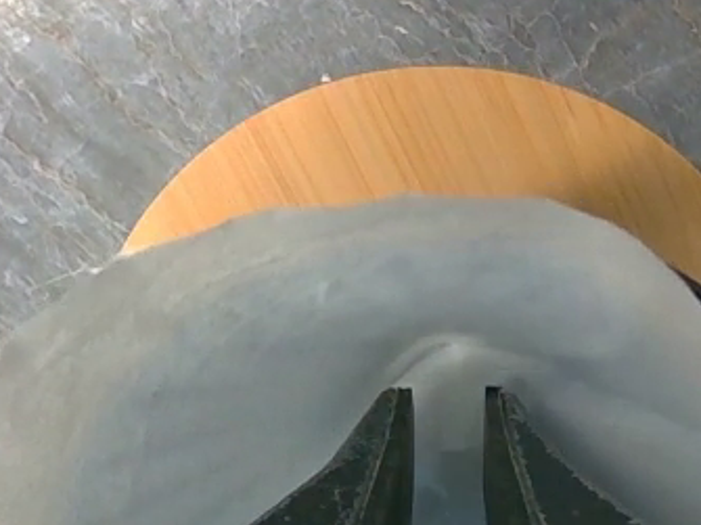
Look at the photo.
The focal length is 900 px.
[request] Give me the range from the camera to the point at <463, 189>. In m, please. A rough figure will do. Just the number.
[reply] 0.14
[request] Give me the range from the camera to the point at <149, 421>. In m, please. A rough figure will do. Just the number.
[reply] 0.15
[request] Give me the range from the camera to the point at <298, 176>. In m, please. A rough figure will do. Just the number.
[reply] 0.14
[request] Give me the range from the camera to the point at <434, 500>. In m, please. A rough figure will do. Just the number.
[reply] 0.14
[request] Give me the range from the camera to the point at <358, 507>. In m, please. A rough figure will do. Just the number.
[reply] 0.10
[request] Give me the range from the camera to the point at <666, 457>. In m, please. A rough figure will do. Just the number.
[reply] 0.14
